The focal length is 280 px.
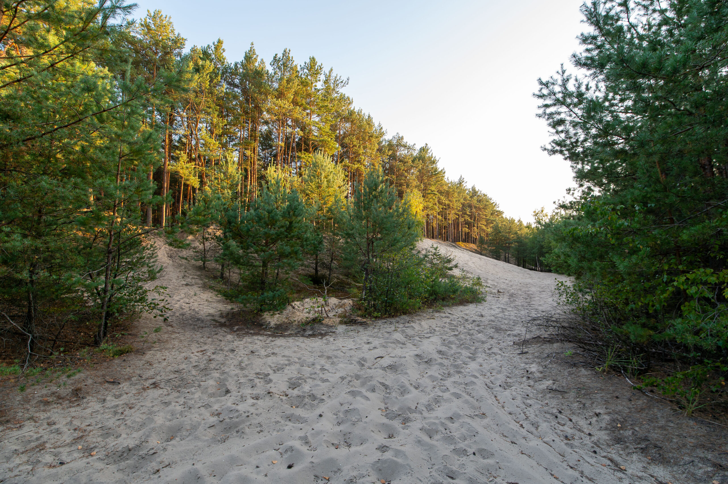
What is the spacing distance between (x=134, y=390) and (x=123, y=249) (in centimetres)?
309

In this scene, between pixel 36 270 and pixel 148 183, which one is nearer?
pixel 36 270

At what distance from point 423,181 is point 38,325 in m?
35.4

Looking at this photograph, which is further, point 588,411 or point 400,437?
point 588,411

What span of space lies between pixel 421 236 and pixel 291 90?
13.5 metres

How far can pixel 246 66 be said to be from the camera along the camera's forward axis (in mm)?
19312

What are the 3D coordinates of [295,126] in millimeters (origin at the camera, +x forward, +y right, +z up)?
(22016, -5378, 9139)

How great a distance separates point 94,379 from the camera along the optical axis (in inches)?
173

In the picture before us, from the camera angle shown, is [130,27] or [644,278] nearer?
[644,278]

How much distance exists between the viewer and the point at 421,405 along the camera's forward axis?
3504 mm

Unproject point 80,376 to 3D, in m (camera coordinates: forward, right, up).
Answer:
(4.42, -4.50, -2.14)

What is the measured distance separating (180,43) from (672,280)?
22.5 meters

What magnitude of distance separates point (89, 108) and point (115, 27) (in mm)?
1262

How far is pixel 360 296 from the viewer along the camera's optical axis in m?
9.80

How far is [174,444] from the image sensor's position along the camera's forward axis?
2.73m

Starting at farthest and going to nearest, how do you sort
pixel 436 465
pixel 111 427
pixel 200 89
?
1. pixel 200 89
2. pixel 111 427
3. pixel 436 465

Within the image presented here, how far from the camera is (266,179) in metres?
20.5

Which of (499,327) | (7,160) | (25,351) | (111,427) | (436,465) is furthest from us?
(499,327)

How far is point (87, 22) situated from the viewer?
3830 mm

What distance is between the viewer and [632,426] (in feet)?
9.82

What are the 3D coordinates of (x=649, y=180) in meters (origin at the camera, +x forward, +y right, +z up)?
(3.62, 3.71, 0.80)

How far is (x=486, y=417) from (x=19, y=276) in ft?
21.0

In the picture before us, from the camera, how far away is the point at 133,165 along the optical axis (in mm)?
5660
